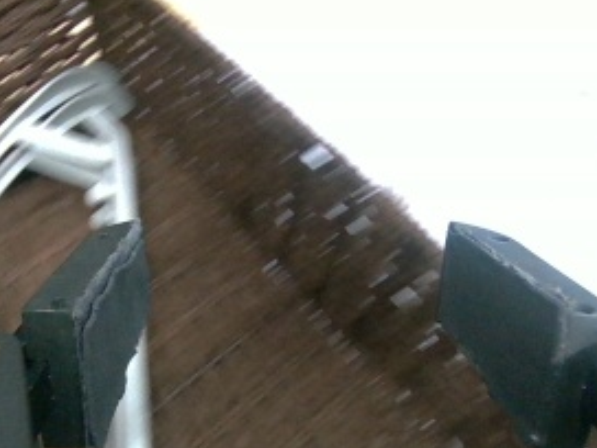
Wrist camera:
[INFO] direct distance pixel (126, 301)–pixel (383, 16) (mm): 388
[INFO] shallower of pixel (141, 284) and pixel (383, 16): pixel (141, 284)
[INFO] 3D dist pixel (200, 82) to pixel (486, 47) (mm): 280
